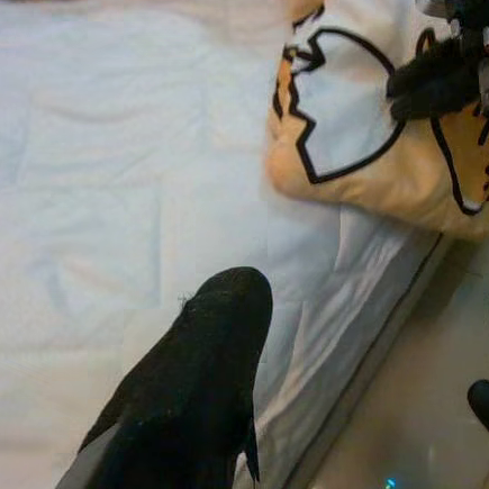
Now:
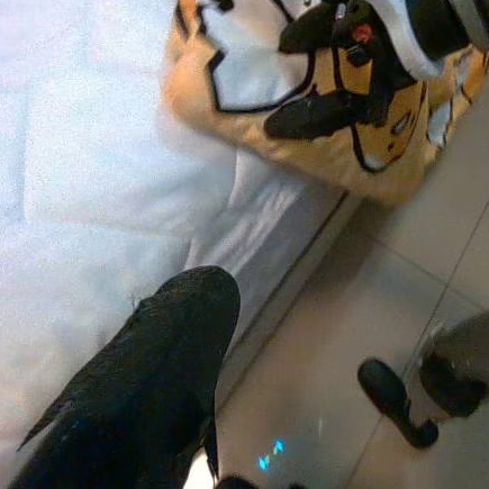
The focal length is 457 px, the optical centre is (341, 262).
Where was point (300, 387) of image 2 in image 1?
[406, 425]
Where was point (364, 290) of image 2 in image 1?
[466, 323]
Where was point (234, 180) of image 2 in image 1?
[339, 242]
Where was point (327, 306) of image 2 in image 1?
[428, 341]
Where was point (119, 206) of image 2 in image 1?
hidden
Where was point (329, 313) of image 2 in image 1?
[431, 348]
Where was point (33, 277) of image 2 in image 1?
hidden
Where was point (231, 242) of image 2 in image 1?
[338, 302]
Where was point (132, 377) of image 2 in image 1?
on the gripper
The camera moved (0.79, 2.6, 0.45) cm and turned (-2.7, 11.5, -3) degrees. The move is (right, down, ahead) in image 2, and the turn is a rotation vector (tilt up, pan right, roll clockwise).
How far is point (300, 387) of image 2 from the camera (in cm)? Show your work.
Same point in image 1: (406, 425)
Lens distortion: small
Without the rotation = (406, 425) rotated by (2.7, -11.5, 3) degrees = (306, 401)
Shift in y = 401 − 387 = 14 px
Pixels from centre = 401 − 262 = 139 px
Depth = (focal length × move down − pixels from centre × move ahead) ÷ shift = (457 × 2.6 − 139 × 0.45) ÷ 14 = (1188.2 − 62.55) ÷ 14 = 1125.65 ÷ 14 = 80.4 cm
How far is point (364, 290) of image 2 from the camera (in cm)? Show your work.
Same point in image 1: (466, 323)
Lens distortion: small
Without the rotation = (466, 323) rotated by (2.7, -11.5, 3) degrees = (368, 303)
Shift in y = 303 − 290 = 13 px
Pixels from centre = 303 − 262 = 41 px
Depth = (focal length × move down − pixels from centre × move ahead) ÷ shift = (457 × 2.6 − 41 × 0.45) ÷ 13 = (1188.2 − 18.45) ÷ 13 = 1169.75 ÷ 13 = 90.0 cm
